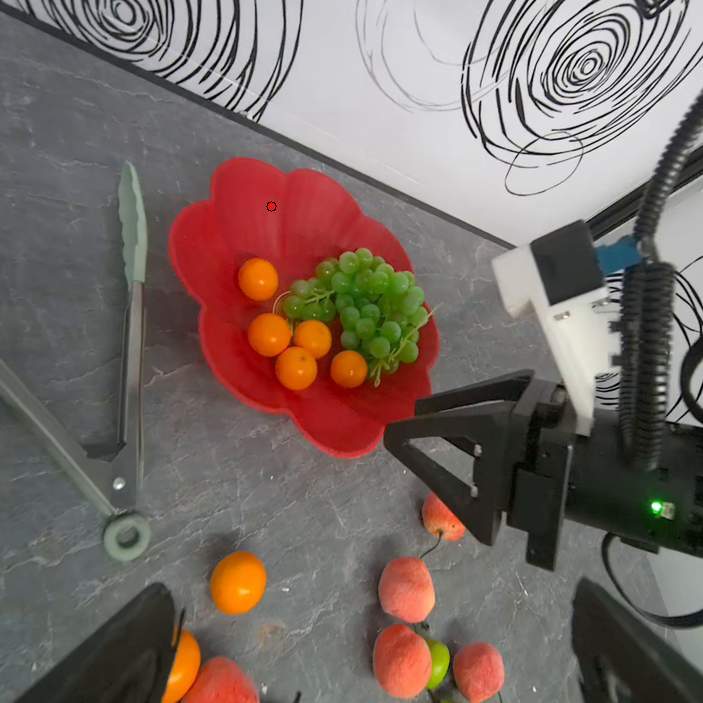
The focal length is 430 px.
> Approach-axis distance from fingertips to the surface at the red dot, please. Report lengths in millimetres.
~339 millimetres.
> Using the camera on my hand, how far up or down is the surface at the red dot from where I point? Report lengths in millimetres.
Up 28 millimetres.
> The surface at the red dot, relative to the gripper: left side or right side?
Left.
